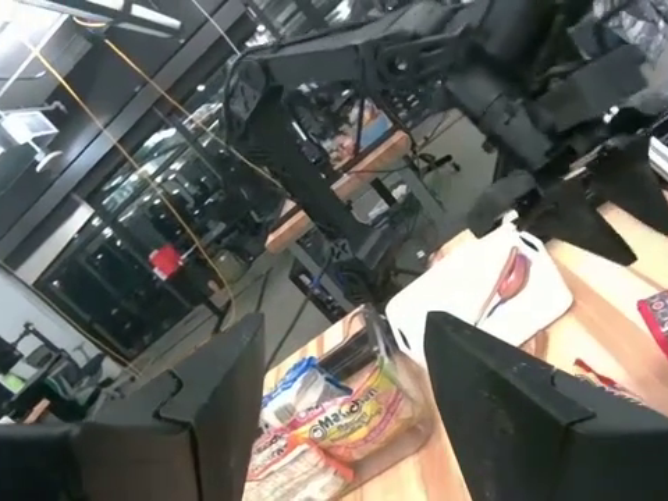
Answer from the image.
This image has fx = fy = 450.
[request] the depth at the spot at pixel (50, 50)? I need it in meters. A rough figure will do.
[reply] 3.7 m
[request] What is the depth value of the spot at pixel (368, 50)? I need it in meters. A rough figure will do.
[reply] 0.4 m
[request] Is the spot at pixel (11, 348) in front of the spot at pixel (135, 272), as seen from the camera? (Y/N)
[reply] Y
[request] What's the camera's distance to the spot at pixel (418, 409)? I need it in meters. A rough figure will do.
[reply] 0.5 m
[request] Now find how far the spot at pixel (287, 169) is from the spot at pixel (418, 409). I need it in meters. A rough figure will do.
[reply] 0.3 m
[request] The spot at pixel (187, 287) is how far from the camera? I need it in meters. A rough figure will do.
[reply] 4.8 m
